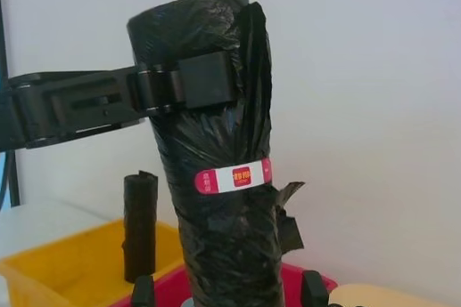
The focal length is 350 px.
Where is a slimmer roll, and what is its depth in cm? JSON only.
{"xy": [141, 187], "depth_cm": 46.4}
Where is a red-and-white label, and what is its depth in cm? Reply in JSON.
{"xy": [232, 178], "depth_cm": 14.3}
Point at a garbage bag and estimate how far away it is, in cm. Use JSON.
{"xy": [232, 242], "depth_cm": 14.9}
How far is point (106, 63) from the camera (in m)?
0.650
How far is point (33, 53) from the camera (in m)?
0.760
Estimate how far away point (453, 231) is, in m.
0.414
